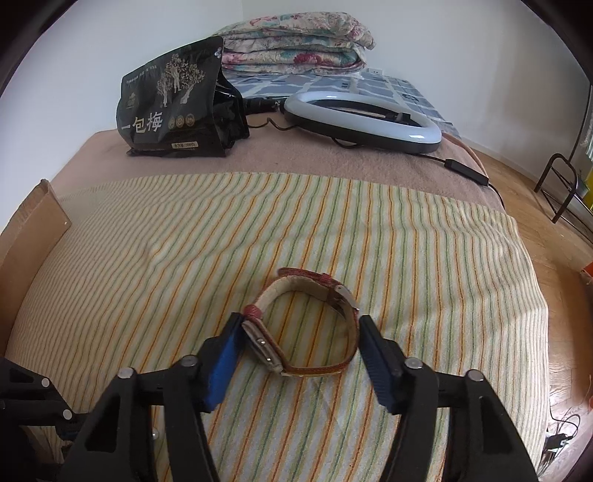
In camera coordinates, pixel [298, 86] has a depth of 554 mm.
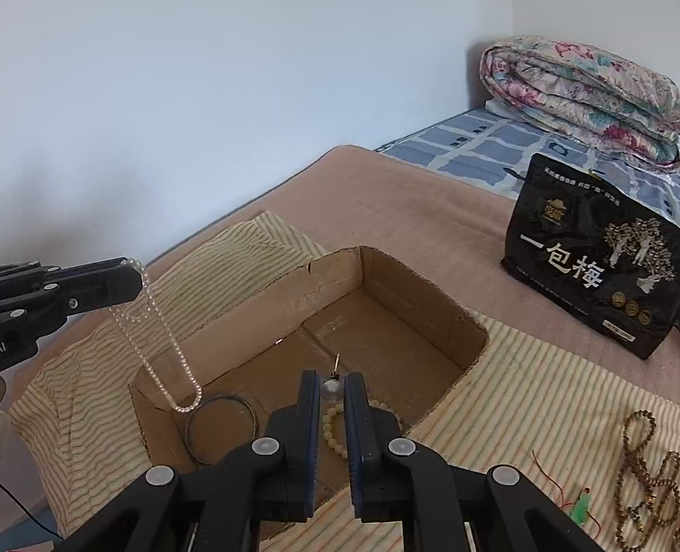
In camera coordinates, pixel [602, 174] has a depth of 637 mm.
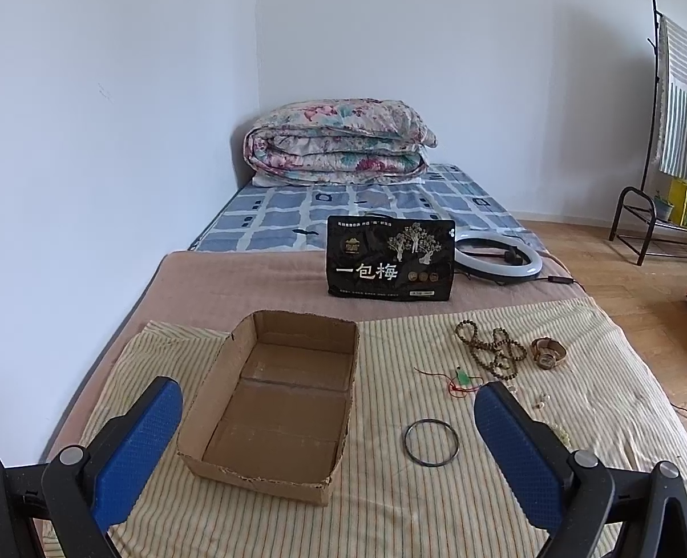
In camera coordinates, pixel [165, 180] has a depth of 739 mm.
